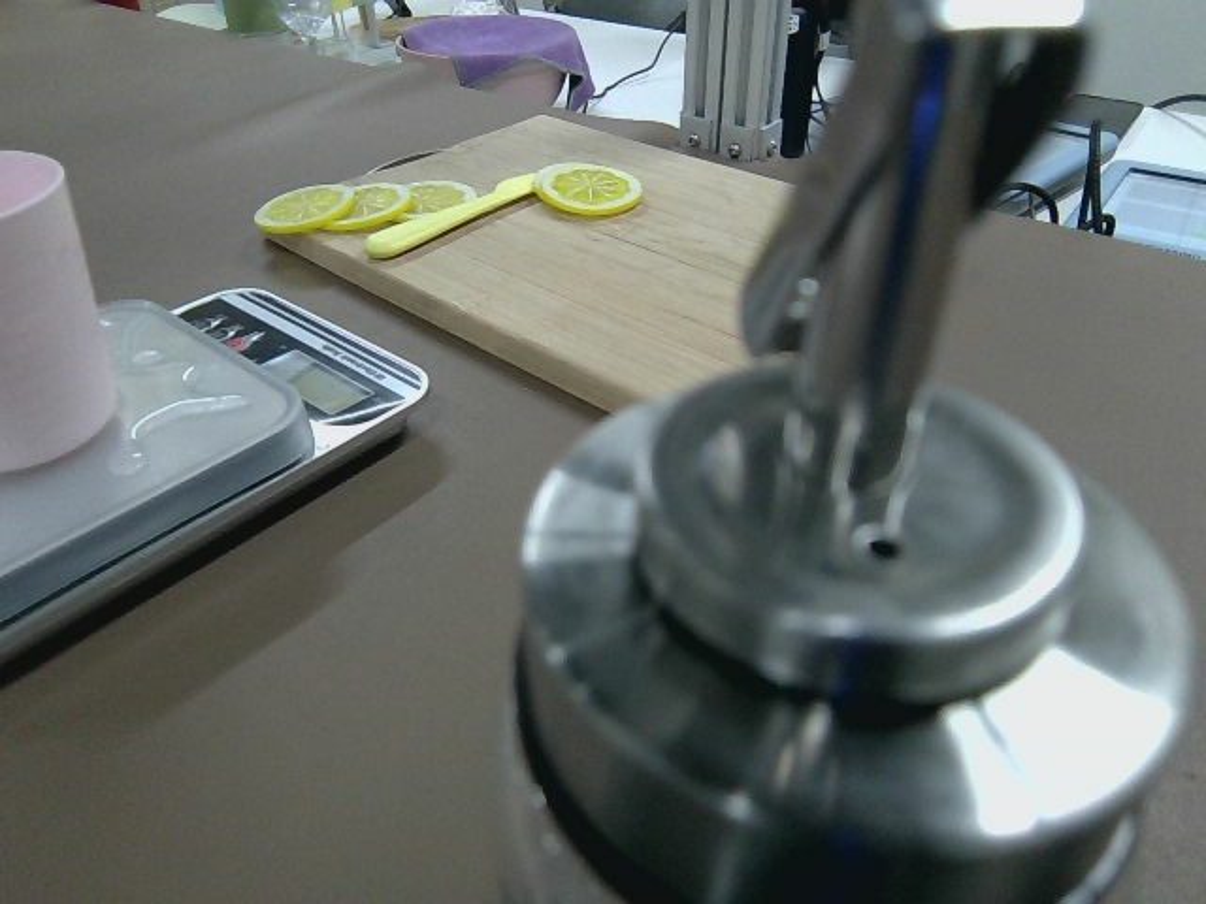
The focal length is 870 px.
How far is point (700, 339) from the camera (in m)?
0.384
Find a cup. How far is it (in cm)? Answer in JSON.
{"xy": [57, 371], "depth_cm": 26.9}
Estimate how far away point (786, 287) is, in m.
0.124
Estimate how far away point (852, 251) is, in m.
0.107
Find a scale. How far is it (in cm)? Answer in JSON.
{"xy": [249, 396], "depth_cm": 31.7}
